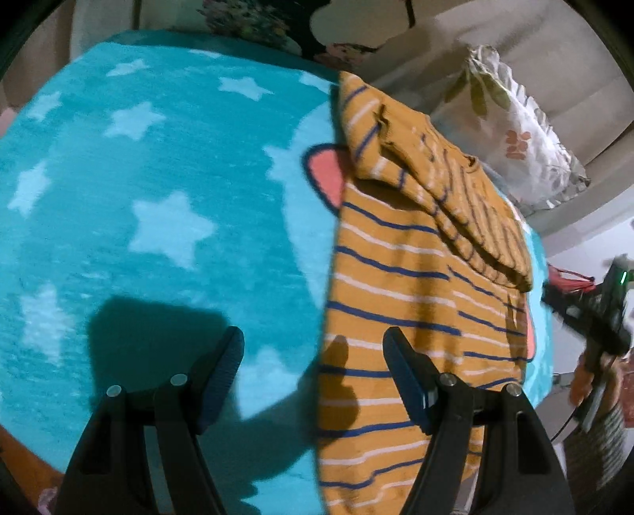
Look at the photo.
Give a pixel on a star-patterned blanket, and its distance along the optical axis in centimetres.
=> x=158, y=221, 12.2cm
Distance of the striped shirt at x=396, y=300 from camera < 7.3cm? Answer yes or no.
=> No
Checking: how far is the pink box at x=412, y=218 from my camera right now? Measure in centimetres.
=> I can't tell, because I don't see any pink box.
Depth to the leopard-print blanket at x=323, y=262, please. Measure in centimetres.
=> This photo doesn't show any leopard-print blanket.
